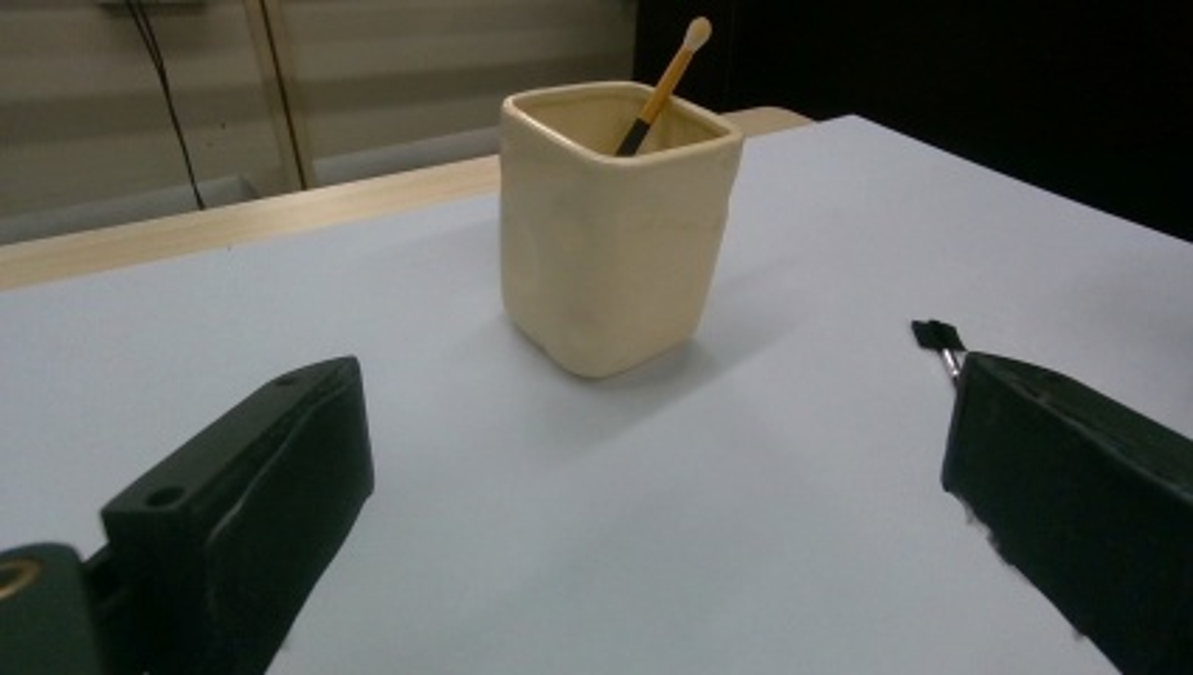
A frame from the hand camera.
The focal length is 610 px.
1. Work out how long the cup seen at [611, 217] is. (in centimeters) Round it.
around 14 centimeters
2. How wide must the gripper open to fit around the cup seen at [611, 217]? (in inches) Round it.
around 4 inches
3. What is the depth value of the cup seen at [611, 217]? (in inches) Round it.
around 9 inches
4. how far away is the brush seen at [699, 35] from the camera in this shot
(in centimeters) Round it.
around 26 centimeters
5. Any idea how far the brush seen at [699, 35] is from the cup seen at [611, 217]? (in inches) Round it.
around 4 inches
